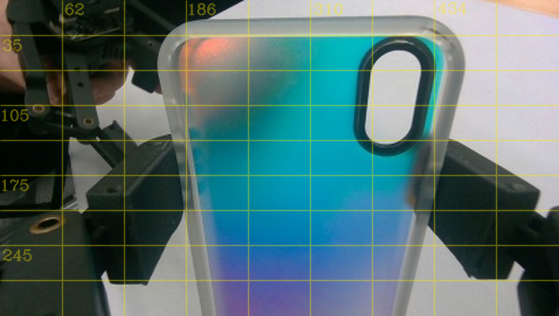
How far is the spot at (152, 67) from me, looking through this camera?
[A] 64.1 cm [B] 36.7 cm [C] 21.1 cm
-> [C]
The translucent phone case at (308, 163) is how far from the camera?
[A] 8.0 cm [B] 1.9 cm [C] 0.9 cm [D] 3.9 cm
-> [A]
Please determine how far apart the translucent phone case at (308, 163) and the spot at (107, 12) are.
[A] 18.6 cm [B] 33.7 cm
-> [A]
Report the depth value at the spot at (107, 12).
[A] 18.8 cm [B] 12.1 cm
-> [A]
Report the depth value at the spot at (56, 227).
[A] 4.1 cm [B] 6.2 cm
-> [B]
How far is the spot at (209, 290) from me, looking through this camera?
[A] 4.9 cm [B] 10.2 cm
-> [B]
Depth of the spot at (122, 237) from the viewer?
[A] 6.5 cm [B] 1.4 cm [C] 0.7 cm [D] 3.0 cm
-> [A]
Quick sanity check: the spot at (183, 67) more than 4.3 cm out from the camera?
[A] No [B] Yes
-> [B]
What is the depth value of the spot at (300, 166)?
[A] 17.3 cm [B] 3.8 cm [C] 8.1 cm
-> [C]
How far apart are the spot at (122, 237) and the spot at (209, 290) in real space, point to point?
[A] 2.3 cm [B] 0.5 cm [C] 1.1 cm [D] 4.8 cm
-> [D]
